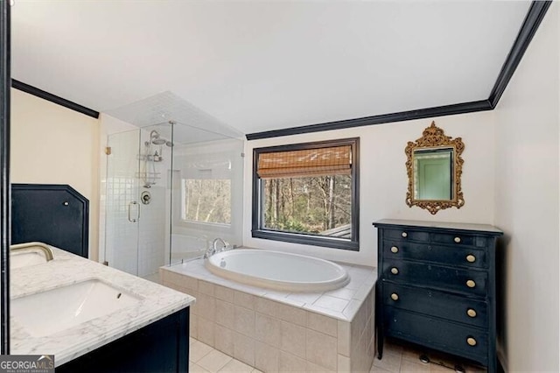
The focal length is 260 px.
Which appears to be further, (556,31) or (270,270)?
(270,270)

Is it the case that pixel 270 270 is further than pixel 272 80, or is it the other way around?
pixel 270 270

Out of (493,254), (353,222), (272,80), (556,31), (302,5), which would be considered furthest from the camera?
(353,222)

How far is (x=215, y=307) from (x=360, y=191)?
1.82 meters

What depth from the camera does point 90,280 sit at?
138 cm

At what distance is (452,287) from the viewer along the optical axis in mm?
1877

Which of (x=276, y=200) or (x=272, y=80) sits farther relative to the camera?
(x=276, y=200)

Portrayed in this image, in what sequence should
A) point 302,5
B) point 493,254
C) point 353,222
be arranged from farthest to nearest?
1. point 353,222
2. point 493,254
3. point 302,5

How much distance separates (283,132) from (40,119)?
2.50 meters

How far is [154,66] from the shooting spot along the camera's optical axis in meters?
2.13

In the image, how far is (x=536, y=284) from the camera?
1307 millimetres

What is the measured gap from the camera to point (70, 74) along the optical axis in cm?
246

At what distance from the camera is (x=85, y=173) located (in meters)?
3.16

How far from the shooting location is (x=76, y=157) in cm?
305

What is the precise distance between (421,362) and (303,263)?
4.26 ft

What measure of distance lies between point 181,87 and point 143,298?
6.46 ft

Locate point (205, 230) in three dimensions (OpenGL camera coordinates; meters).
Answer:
(-1.01, -0.60, -3.48)

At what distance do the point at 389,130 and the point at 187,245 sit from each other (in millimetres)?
2741

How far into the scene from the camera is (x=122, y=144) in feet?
11.2

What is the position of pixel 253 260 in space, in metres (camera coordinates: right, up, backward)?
(-0.33, -0.90, -3.13)

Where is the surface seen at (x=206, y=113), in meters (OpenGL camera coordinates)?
(-0.85, 0.84, -2.96)

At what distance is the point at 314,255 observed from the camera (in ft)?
10.1

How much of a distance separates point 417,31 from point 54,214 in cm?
373
